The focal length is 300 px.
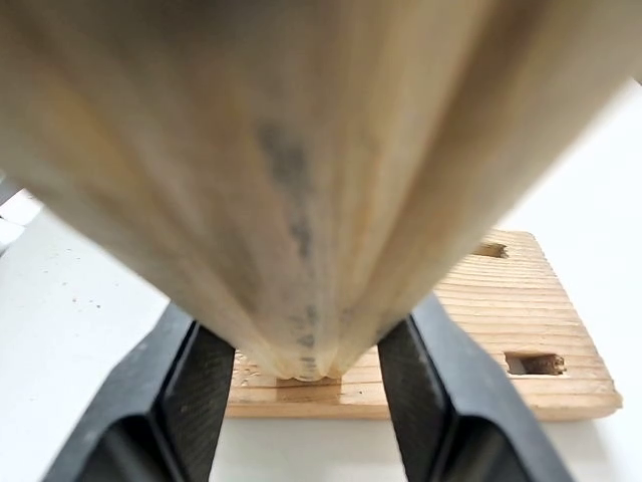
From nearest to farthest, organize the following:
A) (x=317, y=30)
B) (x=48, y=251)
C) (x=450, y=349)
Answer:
(x=317, y=30)
(x=450, y=349)
(x=48, y=251)

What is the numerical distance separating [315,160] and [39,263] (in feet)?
0.794

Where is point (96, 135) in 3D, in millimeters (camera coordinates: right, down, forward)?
(-25, -14, 34)

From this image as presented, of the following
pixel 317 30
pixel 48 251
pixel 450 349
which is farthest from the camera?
pixel 48 251

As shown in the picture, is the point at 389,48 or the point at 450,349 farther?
the point at 450,349

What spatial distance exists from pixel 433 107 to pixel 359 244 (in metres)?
0.021

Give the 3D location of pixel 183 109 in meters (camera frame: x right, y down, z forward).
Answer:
(-0.014, -0.016, 0.033)

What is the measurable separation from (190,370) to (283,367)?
3.2 centimetres

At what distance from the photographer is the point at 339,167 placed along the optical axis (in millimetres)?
38

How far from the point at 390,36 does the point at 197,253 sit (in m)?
0.039

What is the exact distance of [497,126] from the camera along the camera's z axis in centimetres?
3.5

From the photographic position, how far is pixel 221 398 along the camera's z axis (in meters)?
0.078

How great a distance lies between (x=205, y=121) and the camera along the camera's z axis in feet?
0.110

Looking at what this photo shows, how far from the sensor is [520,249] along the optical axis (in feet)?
0.567

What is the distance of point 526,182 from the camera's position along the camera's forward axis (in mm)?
42

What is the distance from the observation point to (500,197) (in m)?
0.043

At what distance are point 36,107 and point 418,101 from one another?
0.041 m

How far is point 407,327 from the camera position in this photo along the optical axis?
0.067 m

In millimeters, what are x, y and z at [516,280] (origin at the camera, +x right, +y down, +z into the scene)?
(105, 12, 160)

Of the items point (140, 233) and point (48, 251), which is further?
point (48, 251)

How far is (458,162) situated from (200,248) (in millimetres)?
39

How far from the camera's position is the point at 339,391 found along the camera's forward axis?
114mm

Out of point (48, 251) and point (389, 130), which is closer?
point (389, 130)
